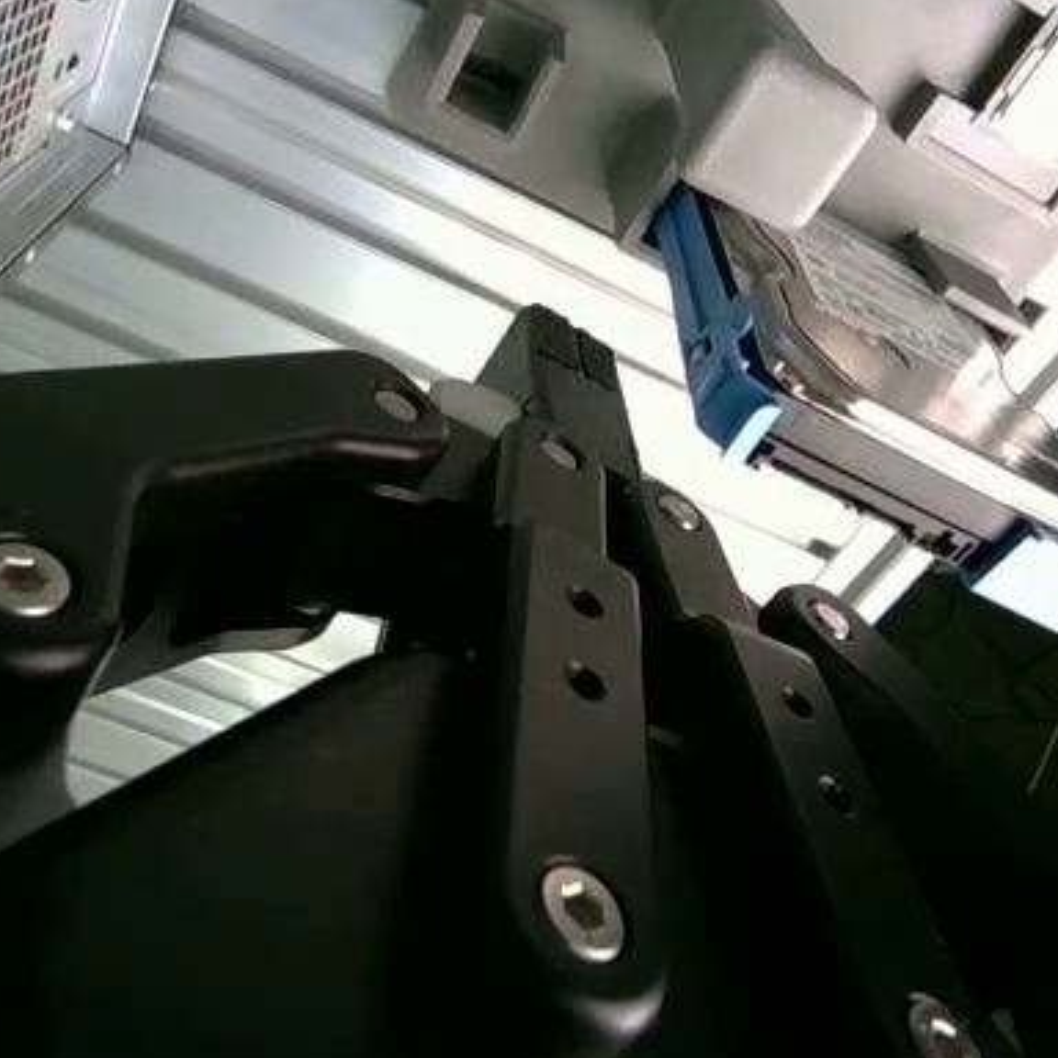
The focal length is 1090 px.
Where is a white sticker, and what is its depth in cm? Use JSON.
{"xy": [861, 279], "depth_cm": 29.9}
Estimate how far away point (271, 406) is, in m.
0.104
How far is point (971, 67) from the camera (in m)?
0.323
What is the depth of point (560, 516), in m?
0.112
